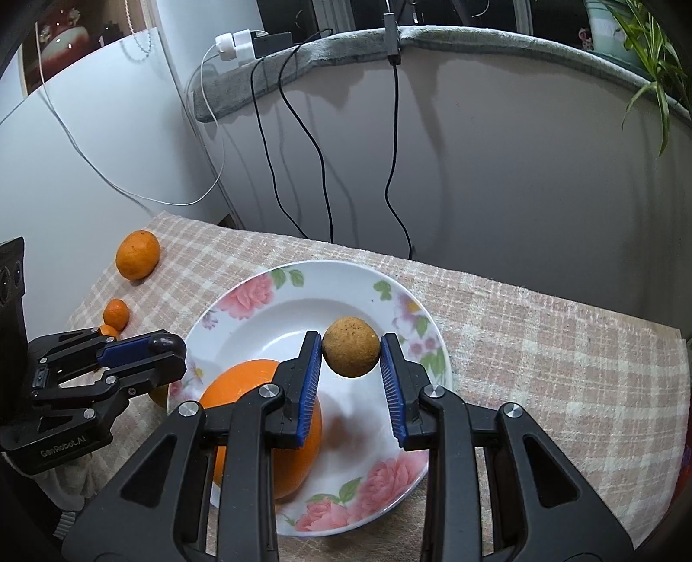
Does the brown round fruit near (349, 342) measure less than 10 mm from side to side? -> no
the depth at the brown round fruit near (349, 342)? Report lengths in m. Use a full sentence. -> From where the picture was taken, the brown round fruit near (349, 342) is about 0.111 m away.
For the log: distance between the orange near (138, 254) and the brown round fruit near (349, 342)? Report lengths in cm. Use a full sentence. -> The orange near (138, 254) and the brown round fruit near (349, 342) sit about 32.0 cm from each other.
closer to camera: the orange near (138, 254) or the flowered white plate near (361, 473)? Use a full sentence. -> Of the orange near (138, 254) and the flowered white plate near (361, 473), the shallower in depth is the flowered white plate.
